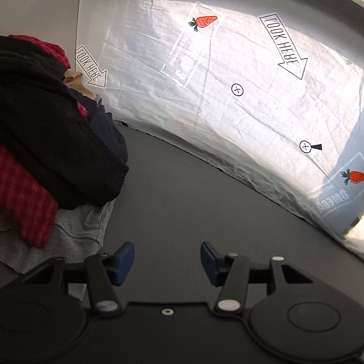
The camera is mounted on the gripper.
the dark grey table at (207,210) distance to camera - 368 mm.
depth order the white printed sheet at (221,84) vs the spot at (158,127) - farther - The spot at (158,127).
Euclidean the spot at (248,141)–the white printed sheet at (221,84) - 142 mm.
